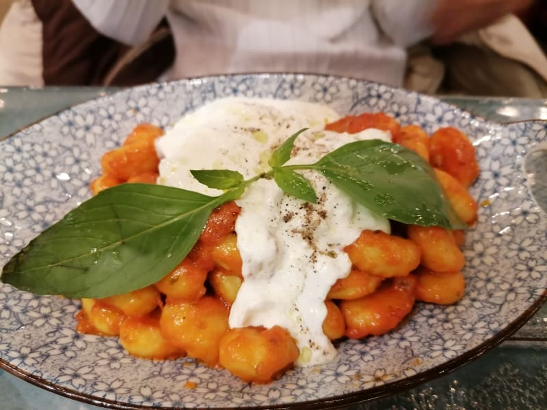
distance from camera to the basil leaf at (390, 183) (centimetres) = 29.3
